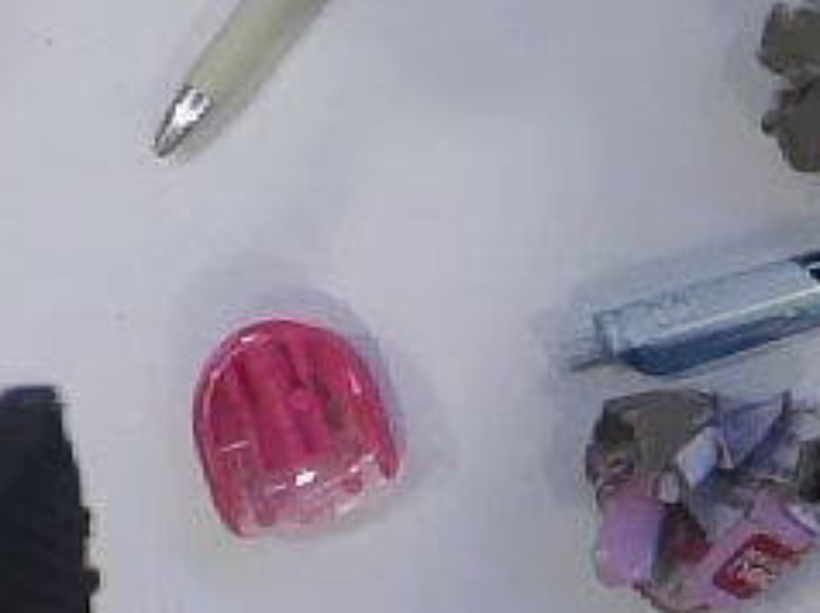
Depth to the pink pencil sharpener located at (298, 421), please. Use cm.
The camera is 33.6 cm from the pink pencil sharpener located at (298, 421).

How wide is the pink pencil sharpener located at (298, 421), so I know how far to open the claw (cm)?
That'd be about 3.9 cm.

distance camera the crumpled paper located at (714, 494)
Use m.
The camera is 0.322 m from the crumpled paper located at (714, 494).

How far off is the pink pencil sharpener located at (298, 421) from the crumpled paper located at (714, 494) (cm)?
Somewhere around 8.3 cm.

